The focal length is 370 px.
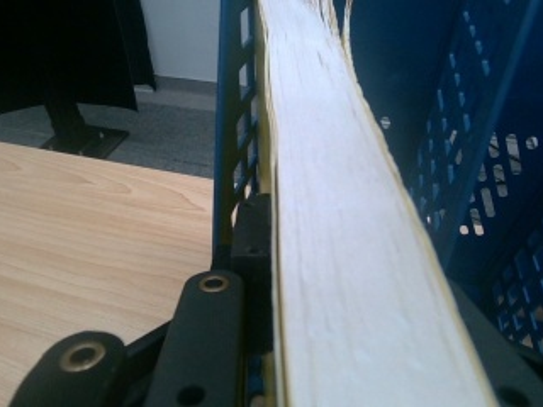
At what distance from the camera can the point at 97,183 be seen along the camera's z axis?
394 millimetres

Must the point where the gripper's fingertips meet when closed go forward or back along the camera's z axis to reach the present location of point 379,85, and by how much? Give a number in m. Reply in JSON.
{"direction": "forward", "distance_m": 0.099}

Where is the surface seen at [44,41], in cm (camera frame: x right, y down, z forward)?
(-78.0, -55.8, 125.0)

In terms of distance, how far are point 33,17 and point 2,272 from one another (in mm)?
1232

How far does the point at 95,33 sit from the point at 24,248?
3.707 ft

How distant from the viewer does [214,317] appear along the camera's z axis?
0.067 metres

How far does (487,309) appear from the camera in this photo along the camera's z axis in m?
0.272

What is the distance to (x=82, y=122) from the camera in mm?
1497

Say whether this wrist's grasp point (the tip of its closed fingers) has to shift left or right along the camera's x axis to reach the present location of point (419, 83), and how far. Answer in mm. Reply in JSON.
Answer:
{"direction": "right", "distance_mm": 74}

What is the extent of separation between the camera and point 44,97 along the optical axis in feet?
4.476

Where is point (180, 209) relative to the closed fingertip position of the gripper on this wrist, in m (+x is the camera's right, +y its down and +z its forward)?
(-0.097, -0.001, 0.252)

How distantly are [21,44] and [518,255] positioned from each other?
5.042 feet

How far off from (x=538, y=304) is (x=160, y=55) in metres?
1.905

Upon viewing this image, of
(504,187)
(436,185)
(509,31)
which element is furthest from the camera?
(504,187)

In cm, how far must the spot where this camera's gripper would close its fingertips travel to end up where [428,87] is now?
13.9

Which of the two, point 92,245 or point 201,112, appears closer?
point 92,245

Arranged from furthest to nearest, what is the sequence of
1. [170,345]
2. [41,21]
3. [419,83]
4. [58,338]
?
[41,21] → [58,338] → [419,83] → [170,345]

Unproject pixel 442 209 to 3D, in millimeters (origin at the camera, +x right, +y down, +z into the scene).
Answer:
(64, 2, 140)

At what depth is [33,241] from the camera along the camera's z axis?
1.097 feet

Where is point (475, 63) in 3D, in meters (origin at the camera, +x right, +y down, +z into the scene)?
(0.073, -0.050, 0.131)

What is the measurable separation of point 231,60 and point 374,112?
5.16 inches

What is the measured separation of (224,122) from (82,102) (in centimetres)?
151.4

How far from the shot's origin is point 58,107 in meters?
1.383

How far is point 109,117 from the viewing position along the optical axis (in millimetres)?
1746

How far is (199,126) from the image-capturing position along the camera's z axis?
1684mm

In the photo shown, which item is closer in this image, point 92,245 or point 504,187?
point 504,187

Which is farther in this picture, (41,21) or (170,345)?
(41,21)
